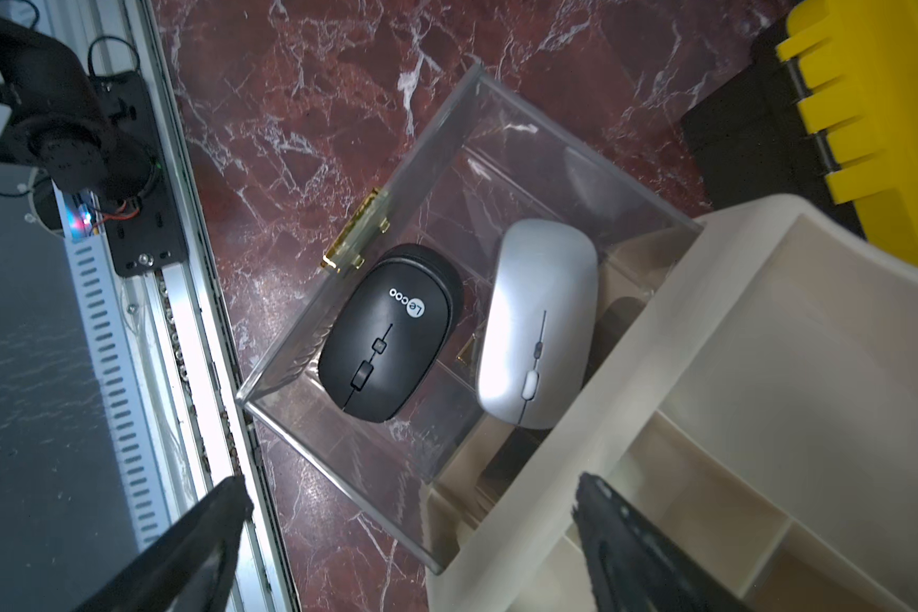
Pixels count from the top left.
### In a left-right flipped copy of this image, is the silver mouse located at (543, 310) to the right or left of the gripper?
Left

### Which arrow key, left or right, moves a cursor on this image from the silver mouse located at (543, 310) toward the black mouse located at (395, 323)?
Left

